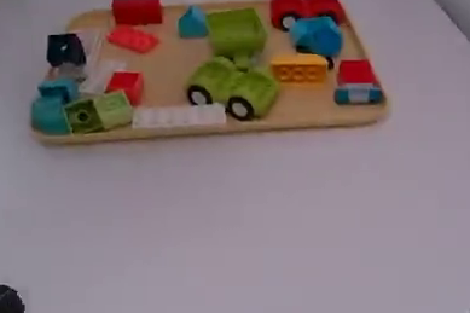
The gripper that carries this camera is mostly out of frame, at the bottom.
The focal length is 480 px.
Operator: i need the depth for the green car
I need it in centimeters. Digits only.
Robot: 49.2
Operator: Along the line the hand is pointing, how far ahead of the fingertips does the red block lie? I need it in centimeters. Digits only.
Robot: 42.5
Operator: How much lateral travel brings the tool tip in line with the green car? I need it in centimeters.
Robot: left 1.4
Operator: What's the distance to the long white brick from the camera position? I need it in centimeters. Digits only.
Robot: 49.0
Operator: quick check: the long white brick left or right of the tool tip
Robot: left
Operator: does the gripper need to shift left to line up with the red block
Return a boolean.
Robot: false
